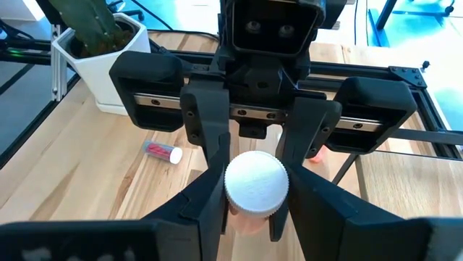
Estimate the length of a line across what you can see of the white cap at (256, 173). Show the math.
Actual span ≈ 2.7 cm
Edge pixels: (256, 151), (256, 216)
Span in the image = 216 − 151 = 65 px
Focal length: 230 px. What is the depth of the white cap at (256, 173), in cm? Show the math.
Distance from the camera = focal length × actual span ÷ span in the image = 230 × 2.7 ÷ 65 = 9.6 cm
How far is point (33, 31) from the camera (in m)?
2.247
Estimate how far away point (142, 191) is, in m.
0.360
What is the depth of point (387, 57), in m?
0.553
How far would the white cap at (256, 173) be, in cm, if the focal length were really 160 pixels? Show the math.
Distance from the camera = focal length × actual span ÷ span in the image = 160 × 2.7 ÷ 65 = 6.6 cm
